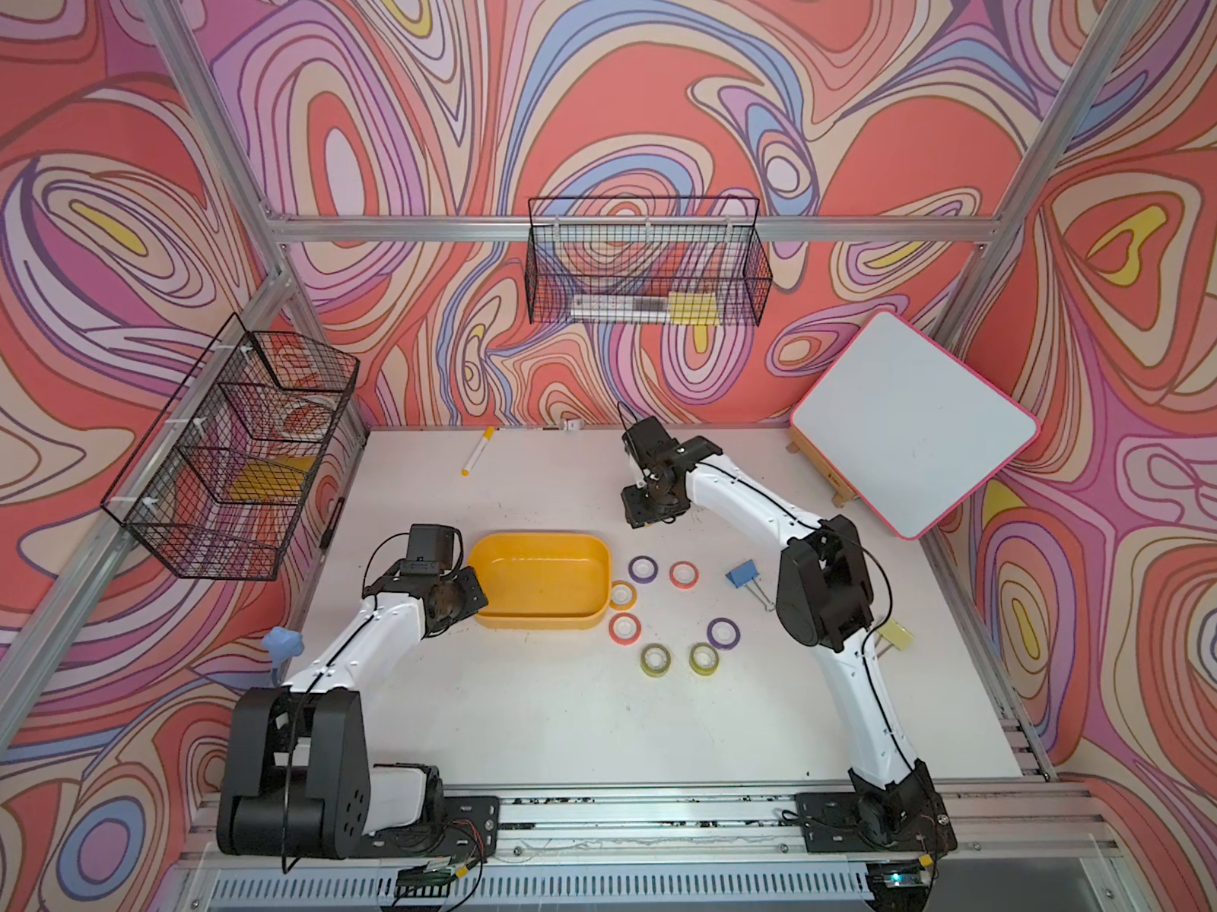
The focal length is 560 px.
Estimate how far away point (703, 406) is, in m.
1.229
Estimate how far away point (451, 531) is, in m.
0.751
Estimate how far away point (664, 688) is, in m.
0.875
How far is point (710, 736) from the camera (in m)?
0.827
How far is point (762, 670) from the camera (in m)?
0.907
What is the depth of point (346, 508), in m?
1.104
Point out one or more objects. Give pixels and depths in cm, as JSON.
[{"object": "yellow item in left basket", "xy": [272, 478], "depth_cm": 72.5}, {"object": "blue cloth", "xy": [283, 644], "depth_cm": 67.0}]
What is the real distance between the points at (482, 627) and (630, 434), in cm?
40.8
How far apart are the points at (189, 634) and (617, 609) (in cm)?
62.5
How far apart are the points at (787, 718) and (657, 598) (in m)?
0.273
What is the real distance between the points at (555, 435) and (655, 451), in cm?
47.3
